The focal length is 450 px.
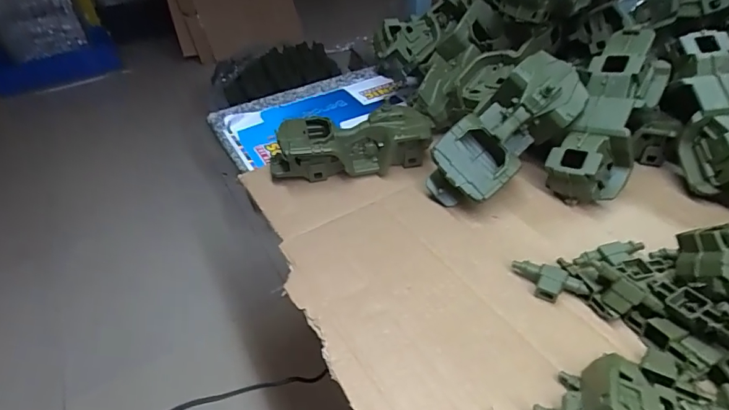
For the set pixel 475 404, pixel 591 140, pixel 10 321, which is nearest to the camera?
pixel 475 404

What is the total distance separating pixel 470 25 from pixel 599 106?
0.629 ft

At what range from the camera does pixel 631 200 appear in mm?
475

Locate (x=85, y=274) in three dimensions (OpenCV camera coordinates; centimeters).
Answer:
(-116.9, 28.9, 190.2)

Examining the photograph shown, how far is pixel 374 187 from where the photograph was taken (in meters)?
0.520

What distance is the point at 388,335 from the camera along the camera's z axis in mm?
373

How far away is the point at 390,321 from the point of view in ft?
1.258

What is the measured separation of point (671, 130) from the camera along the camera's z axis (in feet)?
1.557

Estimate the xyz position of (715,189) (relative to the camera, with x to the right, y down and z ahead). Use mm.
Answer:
(349, -15, 451)

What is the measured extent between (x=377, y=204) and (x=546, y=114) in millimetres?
196

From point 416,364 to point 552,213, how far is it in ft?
0.754

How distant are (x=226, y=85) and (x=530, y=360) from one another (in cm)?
189.8

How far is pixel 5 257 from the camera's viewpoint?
70.57 inches

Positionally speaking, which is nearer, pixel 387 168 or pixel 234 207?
pixel 387 168

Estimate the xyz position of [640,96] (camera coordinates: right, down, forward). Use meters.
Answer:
(0.275, -0.108, 0.453)

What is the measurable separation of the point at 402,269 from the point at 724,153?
0.325m

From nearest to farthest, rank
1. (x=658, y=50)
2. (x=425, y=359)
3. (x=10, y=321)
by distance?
(x=425, y=359)
(x=658, y=50)
(x=10, y=321)

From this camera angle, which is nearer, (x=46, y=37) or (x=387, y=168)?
(x=387, y=168)

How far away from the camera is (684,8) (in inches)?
19.09

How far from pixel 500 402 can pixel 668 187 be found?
1.086 feet

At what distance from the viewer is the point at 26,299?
1768 millimetres

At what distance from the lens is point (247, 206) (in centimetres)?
166.1
